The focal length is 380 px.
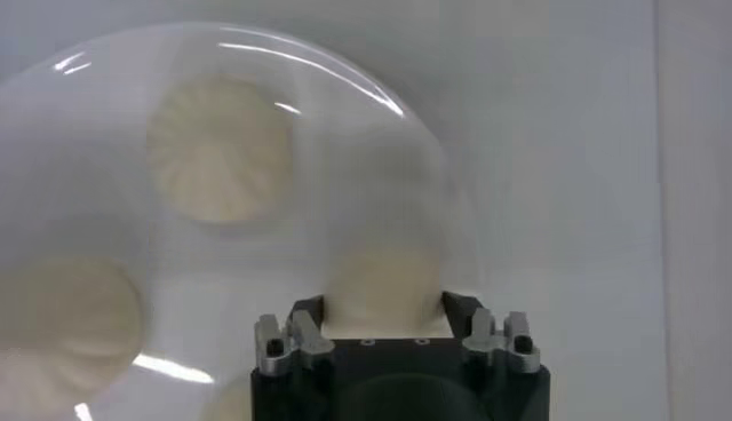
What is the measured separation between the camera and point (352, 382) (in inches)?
5.46

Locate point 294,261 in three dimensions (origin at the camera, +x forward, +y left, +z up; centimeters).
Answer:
(24.0, 4.7, -2.8)

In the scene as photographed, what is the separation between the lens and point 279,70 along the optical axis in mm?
225

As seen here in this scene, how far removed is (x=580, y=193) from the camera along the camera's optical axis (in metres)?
0.29

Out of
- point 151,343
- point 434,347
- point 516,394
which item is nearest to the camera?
point 516,394

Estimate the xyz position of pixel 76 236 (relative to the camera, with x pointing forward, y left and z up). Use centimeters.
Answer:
(20.9, 16.4, -1.0)

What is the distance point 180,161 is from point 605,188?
1.017ft

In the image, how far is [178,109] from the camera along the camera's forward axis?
215 millimetres

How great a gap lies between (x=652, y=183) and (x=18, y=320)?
43.9cm

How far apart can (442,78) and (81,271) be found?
0.26 meters

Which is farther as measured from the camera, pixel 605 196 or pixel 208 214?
pixel 605 196

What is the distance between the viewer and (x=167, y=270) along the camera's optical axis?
22.3 centimetres

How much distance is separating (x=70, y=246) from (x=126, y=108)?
0.08 meters

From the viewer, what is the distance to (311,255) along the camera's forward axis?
242 mm

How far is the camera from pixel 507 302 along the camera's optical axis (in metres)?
0.28

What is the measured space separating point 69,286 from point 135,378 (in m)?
0.07

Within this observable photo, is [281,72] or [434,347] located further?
[281,72]

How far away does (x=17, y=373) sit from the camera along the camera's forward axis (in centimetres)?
19.3

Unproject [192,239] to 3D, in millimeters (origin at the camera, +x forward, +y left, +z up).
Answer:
(226, 106, -13)

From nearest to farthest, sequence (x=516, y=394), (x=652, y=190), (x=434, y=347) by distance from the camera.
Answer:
(x=516, y=394)
(x=434, y=347)
(x=652, y=190)

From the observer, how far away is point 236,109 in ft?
0.73

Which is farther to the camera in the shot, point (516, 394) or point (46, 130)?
point (46, 130)

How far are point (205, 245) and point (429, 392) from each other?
16.0cm
